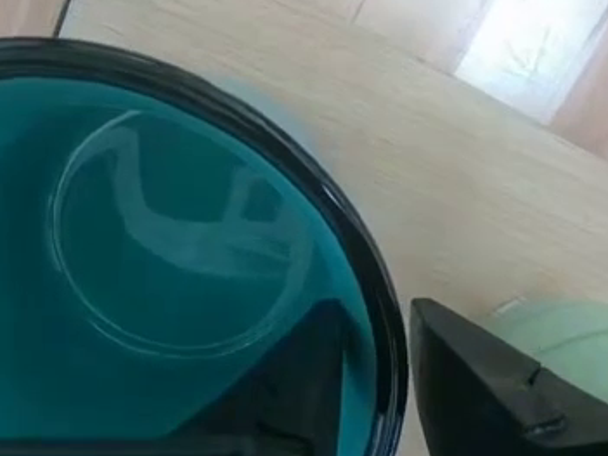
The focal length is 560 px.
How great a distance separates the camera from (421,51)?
0.696 feet

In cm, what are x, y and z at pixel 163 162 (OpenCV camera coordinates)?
(-3.8, -1.8, 15.6)

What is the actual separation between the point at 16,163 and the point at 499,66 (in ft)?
0.561

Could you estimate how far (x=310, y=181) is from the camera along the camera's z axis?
3.43 inches

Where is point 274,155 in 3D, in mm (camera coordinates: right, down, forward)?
(-4, -11, 86)

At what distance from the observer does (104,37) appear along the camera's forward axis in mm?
172

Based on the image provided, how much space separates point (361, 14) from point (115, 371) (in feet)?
0.490

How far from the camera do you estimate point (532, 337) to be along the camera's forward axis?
0.164m

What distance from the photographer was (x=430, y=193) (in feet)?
0.605

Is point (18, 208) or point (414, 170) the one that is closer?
point (18, 208)

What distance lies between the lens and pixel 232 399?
6.7cm

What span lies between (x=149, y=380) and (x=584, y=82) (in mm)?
191

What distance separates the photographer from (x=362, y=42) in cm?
17.4

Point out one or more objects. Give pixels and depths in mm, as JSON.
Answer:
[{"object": "teal mug", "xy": [26, 288], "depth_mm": 146}]

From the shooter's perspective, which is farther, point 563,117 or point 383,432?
point 563,117

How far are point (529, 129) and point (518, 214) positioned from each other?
2.8 centimetres

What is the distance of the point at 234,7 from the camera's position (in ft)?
0.558

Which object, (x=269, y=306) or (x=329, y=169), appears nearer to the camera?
(x=269, y=306)
